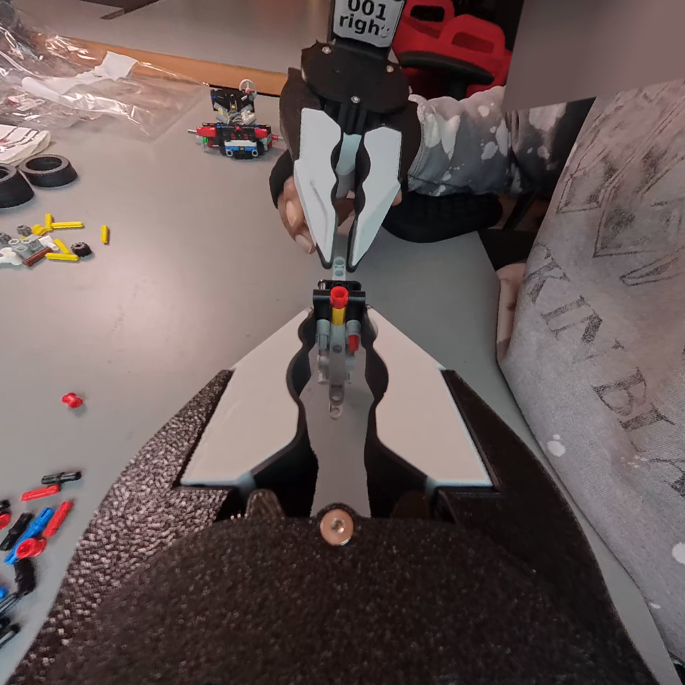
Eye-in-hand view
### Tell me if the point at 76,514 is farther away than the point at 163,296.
No

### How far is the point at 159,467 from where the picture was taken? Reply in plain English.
The camera is separated from the point at 159,467 by 2.6 inches.

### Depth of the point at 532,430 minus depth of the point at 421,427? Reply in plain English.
How much farther the point at 532,430 is than the point at 421,427 from the camera: 5.1 inches.

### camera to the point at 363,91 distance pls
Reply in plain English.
The estimated depth of the point at 363,91 from the camera is 7.3 inches.

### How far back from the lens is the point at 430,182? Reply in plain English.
Seen from the camera, the point at 430,182 lies at a depth of 13.1 inches.

